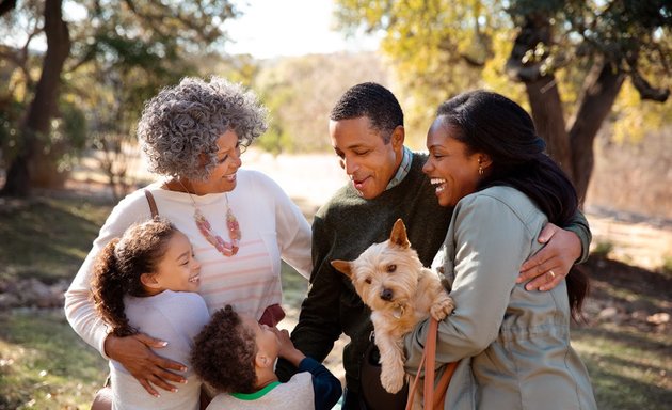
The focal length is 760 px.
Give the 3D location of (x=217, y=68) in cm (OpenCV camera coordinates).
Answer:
(-416, -475, 2656)

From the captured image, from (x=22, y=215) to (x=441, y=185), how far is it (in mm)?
14296

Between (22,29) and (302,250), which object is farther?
(22,29)

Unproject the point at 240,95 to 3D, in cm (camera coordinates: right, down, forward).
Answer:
(-46, -53, 367)

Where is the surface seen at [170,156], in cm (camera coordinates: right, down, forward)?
(-74, -22, 341)

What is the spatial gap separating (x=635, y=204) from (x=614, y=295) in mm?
13304

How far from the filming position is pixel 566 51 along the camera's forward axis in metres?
8.68

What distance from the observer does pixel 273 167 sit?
100 ft

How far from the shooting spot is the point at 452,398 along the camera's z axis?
2.70 metres

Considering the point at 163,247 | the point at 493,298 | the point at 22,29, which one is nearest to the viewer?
the point at 493,298

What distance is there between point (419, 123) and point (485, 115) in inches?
572

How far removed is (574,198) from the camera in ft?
9.59

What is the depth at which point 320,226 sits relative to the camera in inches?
145

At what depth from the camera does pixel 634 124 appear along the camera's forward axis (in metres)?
17.2

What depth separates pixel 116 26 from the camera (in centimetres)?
1784

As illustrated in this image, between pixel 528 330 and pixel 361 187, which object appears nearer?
pixel 528 330

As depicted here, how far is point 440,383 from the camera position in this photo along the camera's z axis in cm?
274

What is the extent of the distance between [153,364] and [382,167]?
4.32ft

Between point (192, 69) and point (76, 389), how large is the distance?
11.4 meters

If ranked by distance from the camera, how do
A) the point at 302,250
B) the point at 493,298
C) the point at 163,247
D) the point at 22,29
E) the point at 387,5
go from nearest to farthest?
the point at 493,298 → the point at 163,247 → the point at 302,250 → the point at 387,5 → the point at 22,29

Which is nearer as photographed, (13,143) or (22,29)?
(13,143)

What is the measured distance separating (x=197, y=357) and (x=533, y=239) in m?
1.38

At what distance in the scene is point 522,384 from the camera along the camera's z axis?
2.59 m
